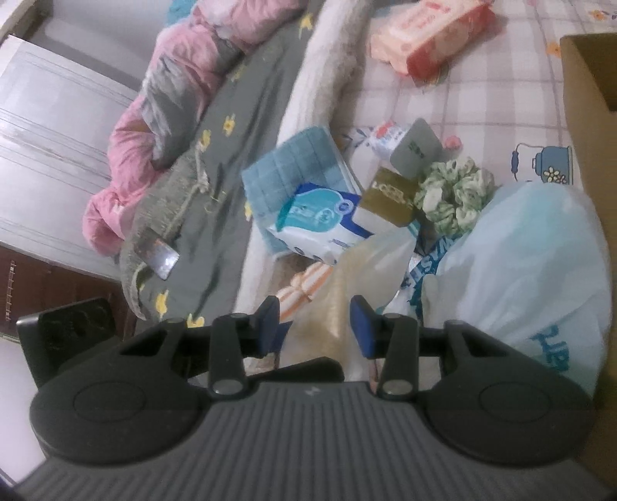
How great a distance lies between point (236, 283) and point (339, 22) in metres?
0.49

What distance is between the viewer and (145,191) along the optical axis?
0.81 m

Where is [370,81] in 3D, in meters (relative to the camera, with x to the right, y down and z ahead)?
(0.089, -0.244, 0.402)

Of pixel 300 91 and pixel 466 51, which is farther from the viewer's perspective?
pixel 300 91

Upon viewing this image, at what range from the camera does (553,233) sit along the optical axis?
0.12 metres

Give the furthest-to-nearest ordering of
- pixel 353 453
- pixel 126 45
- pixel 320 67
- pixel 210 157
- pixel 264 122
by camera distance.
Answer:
1. pixel 126 45
2. pixel 210 157
3. pixel 264 122
4. pixel 320 67
5. pixel 353 453

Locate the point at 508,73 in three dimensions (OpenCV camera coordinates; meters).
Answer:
(0.243, -0.204, 0.255)

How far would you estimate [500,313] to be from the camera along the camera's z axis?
13.7 cm

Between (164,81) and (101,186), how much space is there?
1886 millimetres

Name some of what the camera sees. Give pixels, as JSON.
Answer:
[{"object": "box", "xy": [590, 116]}]

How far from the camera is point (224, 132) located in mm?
648

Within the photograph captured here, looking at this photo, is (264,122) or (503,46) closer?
(503,46)

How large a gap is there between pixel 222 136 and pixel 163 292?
39.4 cm

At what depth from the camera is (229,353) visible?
2.71 inches

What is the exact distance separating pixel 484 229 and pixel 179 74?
39.42 inches

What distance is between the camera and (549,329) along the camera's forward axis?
0.380ft

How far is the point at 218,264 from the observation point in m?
0.42

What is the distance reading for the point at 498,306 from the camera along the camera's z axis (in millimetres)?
140
